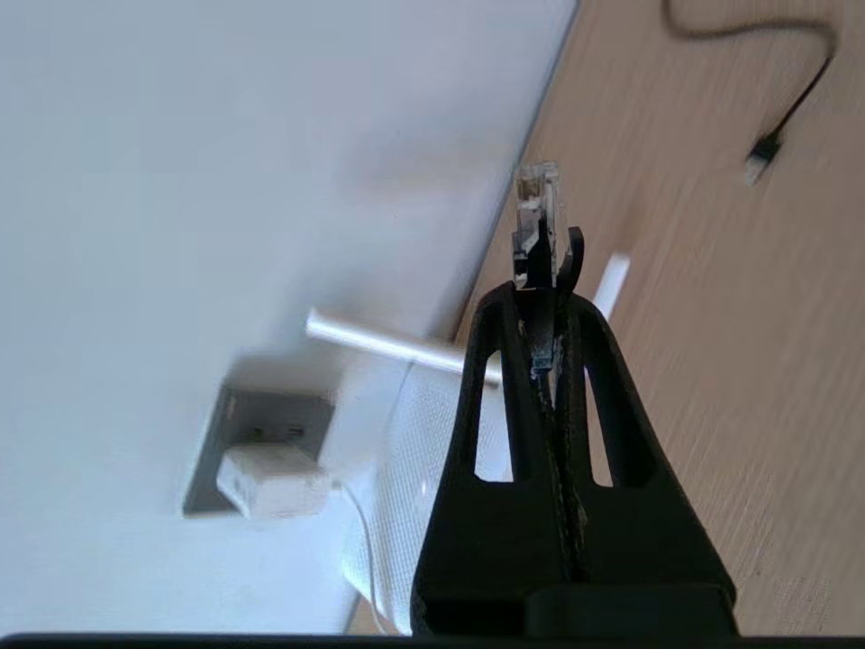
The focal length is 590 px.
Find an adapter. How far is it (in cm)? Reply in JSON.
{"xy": [272, 480], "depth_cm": 36.9}
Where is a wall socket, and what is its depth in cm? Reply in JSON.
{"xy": [227, 425], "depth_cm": 38.4}
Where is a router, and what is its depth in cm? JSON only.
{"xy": [413, 452], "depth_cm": 46.8}
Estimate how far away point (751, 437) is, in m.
0.358
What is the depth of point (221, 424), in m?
0.381
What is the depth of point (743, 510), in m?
0.355
